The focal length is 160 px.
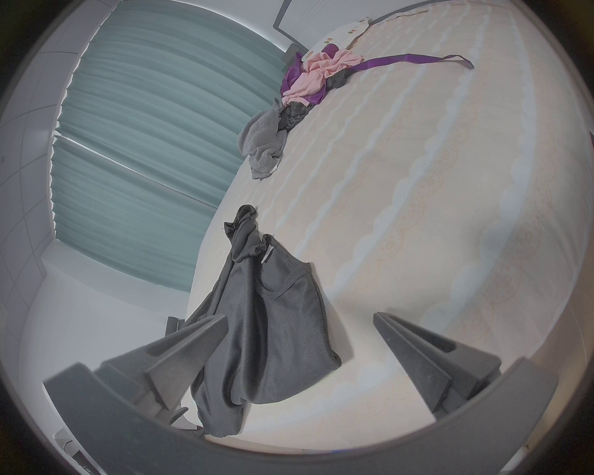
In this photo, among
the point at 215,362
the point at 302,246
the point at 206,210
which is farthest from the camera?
the point at 206,210

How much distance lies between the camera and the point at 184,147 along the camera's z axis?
3.932ft

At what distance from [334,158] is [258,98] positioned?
156.0 centimetres

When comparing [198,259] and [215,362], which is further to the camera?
[198,259]

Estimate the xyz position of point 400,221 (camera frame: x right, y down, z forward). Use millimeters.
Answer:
(80, -12, 110)

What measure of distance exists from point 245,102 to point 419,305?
1.747 m

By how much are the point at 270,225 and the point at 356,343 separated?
0.748 feet

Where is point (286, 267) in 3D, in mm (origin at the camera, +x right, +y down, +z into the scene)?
(-13, 38, 199)

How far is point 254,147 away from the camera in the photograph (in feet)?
1.257

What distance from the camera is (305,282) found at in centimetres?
15.8

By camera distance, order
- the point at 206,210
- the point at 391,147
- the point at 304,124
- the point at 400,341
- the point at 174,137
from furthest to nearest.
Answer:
the point at 206,210
the point at 174,137
the point at 304,124
the point at 391,147
the point at 400,341

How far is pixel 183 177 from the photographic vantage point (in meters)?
1.358

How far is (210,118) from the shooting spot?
1.135m

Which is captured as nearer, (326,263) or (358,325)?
(358,325)

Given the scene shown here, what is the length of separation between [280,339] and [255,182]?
0.478m

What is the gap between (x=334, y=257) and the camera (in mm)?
150

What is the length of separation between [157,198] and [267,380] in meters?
1.986

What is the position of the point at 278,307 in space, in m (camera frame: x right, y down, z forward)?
(-0.020, 0.080, 0.175)

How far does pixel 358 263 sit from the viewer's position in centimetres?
12.8

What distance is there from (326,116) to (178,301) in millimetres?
2873

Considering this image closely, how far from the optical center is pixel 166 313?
5.893ft

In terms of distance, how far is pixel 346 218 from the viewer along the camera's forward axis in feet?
0.509

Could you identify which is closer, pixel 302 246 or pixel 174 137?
pixel 302 246
